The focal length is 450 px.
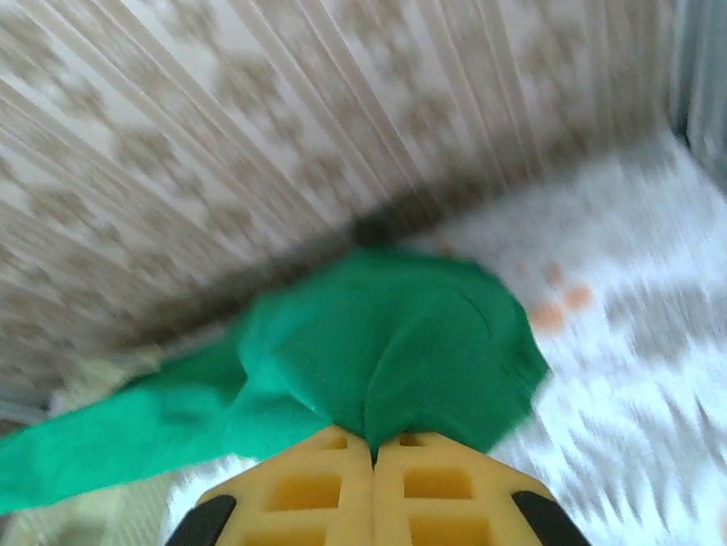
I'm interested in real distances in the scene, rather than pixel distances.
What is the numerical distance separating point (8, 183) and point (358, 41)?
0.415 metres

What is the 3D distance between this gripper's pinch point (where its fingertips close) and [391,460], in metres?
0.021

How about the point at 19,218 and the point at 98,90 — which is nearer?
the point at 98,90

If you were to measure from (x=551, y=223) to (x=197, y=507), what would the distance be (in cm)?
54.7

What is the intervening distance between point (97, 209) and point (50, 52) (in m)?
0.195

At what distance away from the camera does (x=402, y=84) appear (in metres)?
0.462

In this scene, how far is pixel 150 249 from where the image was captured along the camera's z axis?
0.602 metres

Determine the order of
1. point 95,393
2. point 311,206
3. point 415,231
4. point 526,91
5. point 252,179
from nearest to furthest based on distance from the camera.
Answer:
1. point 526,91
2. point 252,179
3. point 311,206
4. point 415,231
5. point 95,393

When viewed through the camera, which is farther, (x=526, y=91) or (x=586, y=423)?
(x=526, y=91)

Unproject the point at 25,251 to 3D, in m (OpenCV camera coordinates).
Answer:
(-0.446, -0.027, 0.573)

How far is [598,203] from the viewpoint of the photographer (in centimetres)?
52.3

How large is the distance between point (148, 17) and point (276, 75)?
0.117 metres

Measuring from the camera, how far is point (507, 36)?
17.17 inches

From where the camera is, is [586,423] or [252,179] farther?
[252,179]

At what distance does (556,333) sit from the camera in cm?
47.4

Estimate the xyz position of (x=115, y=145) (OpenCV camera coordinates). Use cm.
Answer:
(-26.8, -13.6, 46.9)

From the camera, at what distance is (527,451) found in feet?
1.419

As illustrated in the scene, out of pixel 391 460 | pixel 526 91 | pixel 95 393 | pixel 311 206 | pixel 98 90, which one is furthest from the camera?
pixel 95 393

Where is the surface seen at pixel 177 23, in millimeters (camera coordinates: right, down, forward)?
(-165, -218, 383)

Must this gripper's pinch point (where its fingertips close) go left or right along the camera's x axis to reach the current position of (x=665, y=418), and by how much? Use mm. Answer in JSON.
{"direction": "right", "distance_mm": 267}

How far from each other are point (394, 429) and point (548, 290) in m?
0.461

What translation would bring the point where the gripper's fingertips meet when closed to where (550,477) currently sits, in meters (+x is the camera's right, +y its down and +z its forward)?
(0.171, 0.156, 0.320)

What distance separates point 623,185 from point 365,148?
1.006 feet

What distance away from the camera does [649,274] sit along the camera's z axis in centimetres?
45.8

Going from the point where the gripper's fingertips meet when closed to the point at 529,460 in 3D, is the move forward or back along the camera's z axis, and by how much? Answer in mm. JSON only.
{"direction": "forward", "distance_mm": 334}

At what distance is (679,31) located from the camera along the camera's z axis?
0.454 meters

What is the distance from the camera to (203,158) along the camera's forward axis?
19.64 inches
